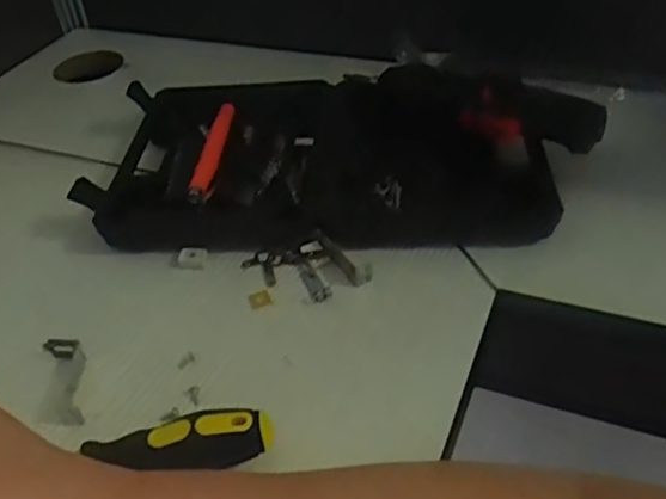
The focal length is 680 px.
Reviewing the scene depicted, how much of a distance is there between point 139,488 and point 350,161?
1.236 ft

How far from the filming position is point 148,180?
556 mm

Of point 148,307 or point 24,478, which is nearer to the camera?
point 24,478

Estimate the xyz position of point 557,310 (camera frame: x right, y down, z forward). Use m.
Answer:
(0.147, 0.040, 0.454)

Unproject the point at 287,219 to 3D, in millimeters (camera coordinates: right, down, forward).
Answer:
(-34, -23, 513)

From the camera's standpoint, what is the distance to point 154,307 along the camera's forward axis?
46.7 cm

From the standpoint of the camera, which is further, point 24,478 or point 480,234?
point 480,234

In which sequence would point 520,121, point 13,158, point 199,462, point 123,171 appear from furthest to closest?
1. point 13,158
2. point 123,171
3. point 520,121
4. point 199,462

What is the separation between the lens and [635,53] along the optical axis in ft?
1.777

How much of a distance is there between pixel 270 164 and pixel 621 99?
0.315 m

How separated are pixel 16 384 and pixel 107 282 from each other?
0.317 ft

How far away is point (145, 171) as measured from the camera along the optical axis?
57.1cm

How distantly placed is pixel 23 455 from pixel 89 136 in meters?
0.498

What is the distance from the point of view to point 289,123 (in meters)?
0.606

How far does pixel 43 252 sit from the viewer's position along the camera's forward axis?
1.721 feet

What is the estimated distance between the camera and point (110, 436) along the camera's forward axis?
1.281 feet

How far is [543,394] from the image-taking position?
1.814 feet

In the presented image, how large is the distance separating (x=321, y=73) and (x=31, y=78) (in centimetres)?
36.2

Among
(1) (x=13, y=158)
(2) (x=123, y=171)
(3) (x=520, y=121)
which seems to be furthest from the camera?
(1) (x=13, y=158)

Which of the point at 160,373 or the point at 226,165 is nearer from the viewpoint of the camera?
the point at 160,373

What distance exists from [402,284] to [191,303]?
146 mm

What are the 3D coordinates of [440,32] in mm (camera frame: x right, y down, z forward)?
(101, -204, 645)

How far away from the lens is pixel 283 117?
2.014ft
